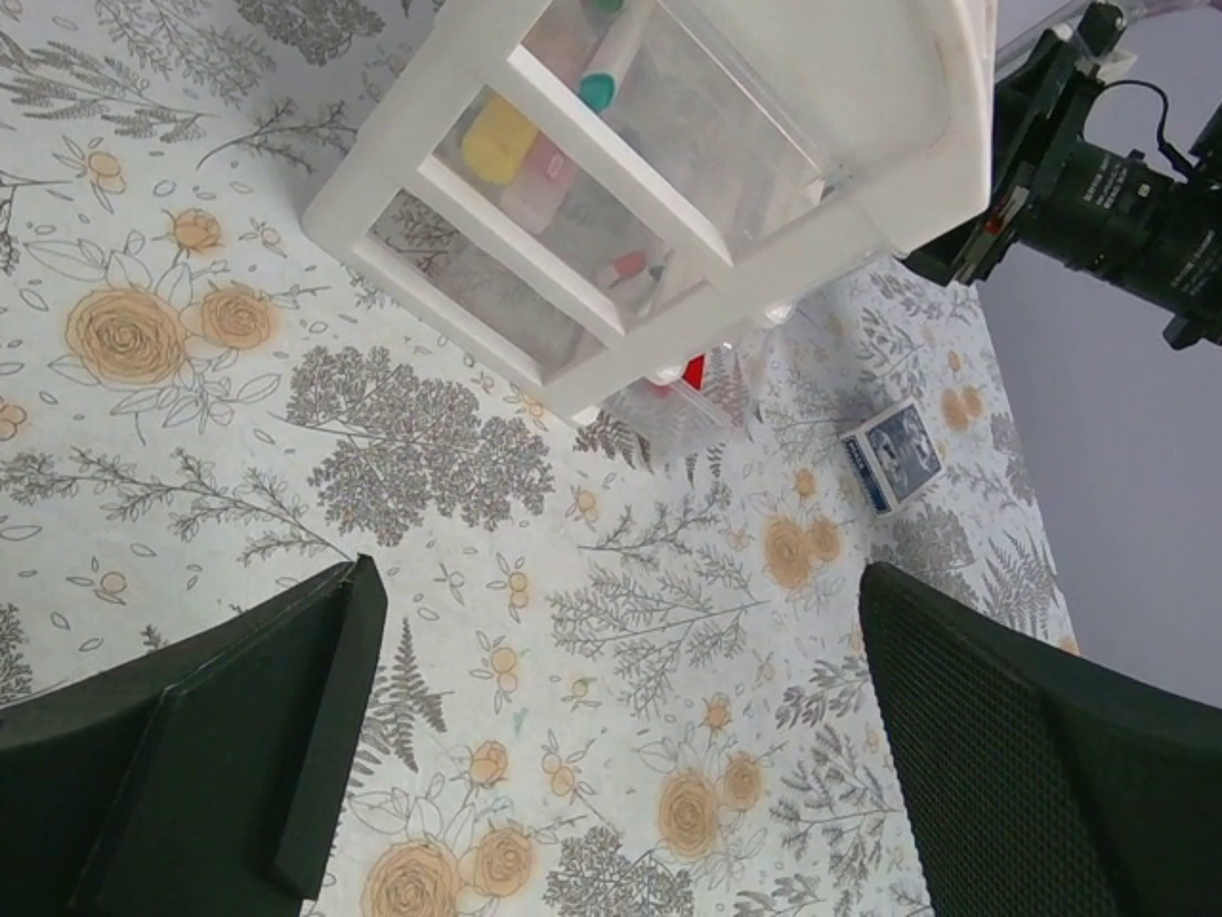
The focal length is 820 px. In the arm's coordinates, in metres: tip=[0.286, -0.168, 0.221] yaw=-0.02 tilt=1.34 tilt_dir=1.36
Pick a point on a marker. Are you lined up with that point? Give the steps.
Marker: pixel (621, 42)
Going straight down, the gripper lands at: (262, 688)
Error right in the picture ≈ 0.028 m
Error up in the picture ≈ 0.190 m
Picture right, in the arm's axes = (cos(yaw), sin(yaw)) = (cos(-0.02), sin(-0.02)) = (1.000, -0.020)
Picture up, in the arm's axes = (-sin(yaw), cos(yaw)) = (0.020, 1.000)
Move = error right × picture right + error up × picture up = 0.028 × (1.000, -0.020) + 0.190 × (0.020, 1.000) = (0.032, 0.189) m
Goal = tip + move = (0.286, -0.168) + (0.032, 0.189) = (0.318, 0.021) m
Length of the move = √(0.032² + 0.189²) = 0.192 m
Lined up (within 0.02 m)? 0.192 ≥ 0.02, so no
